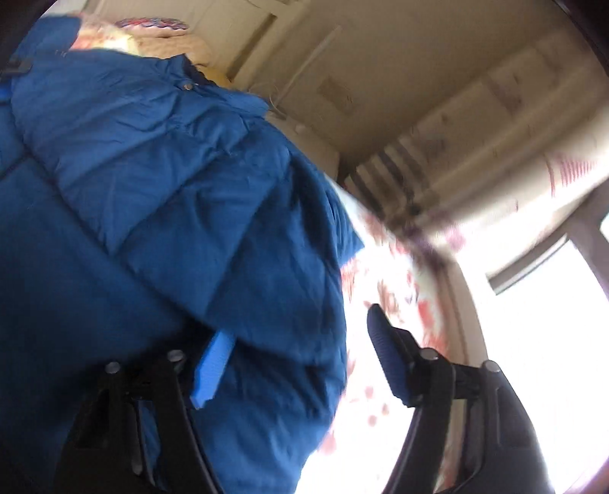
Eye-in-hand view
### Straight-line distance, the spot at pixel (416, 252) to the spot at pixel (271, 392)? [centimetres]
Around 41.6 cm.

### What is the depth value of the spot at pixel (222, 390)? [centimetres]
Its depth is about 9.2 cm.

### Can you estimate how far the spot at pixel (448, 219) is from the spot at pixel (436, 153)? [centimetres]
Close to 39.0 cm.

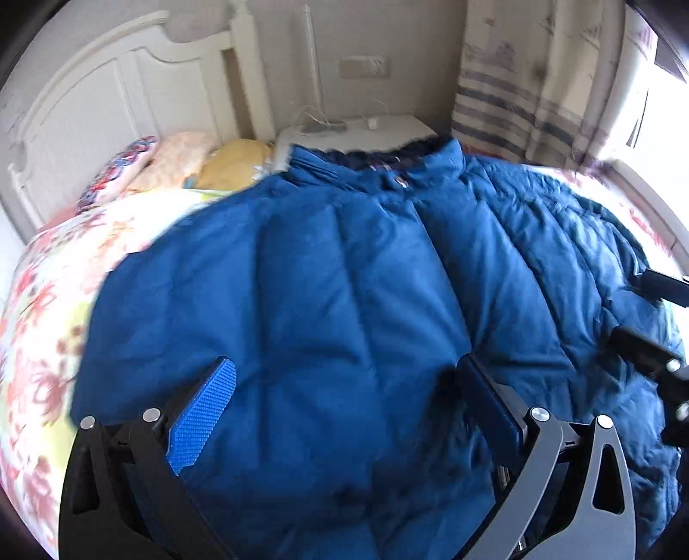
### Straight-line distance, the spot at pixel (144, 145) to the spot at pixel (274, 383)? [centimetres]
Around 89.2 cm.

### What is the depth value of the spot at pixel (411, 386)? [centimetres]
Its depth is about 9.5 cm.

### Can you estimate how far the spot at pixel (264, 156) is from the spot at pixel (256, 265)? [centimetres]
Close to 71.8 cm.

